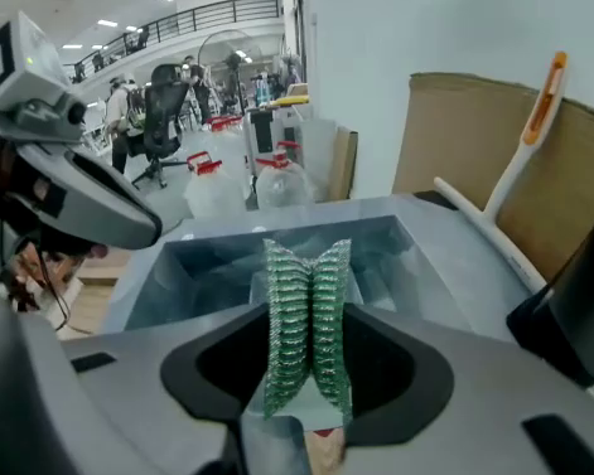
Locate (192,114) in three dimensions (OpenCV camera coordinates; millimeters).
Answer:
(-2178, -2416, 3103)

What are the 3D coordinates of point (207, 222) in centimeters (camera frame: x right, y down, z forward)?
(-13.6, -2.1, 27.6)

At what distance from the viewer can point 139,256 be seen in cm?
23.0

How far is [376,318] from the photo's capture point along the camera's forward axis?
76mm

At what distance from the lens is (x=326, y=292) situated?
0.322 feet

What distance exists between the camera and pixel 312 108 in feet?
4.840

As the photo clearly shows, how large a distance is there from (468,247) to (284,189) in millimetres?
651

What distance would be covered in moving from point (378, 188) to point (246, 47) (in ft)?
15.578

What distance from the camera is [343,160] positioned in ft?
2.650

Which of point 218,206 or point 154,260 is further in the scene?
point 218,206

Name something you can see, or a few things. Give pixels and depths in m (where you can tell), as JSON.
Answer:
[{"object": "orange-handled brush", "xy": [527, 143]}, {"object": "scrubber", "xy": [307, 306], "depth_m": 0.098}]

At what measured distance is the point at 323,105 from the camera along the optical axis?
1.126 metres

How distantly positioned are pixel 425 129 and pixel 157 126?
189.5 centimetres

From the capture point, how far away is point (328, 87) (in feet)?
3.127

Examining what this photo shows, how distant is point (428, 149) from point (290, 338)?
420mm

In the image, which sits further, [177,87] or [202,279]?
[177,87]

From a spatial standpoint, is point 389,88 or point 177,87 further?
point 177,87

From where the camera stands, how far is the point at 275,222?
263 mm
